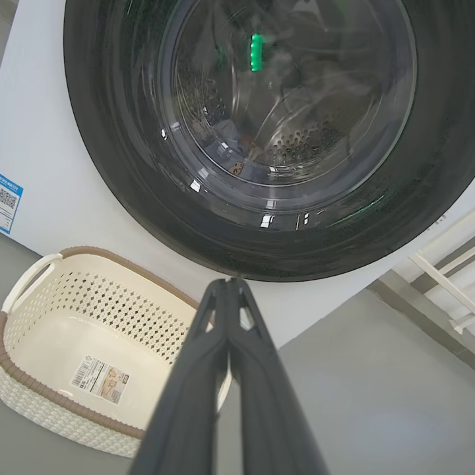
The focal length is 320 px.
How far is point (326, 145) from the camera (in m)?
0.413
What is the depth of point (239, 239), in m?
0.435
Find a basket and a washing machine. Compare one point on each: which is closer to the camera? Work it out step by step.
Basket: pixel (89, 330), depth ≈ 52.5 cm
Washing machine: pixel (253, 139), depth ≈ 42.8 cm
Compare the depths: 42.8 < 52.5
Closer: washing machine
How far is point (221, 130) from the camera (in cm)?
42.4
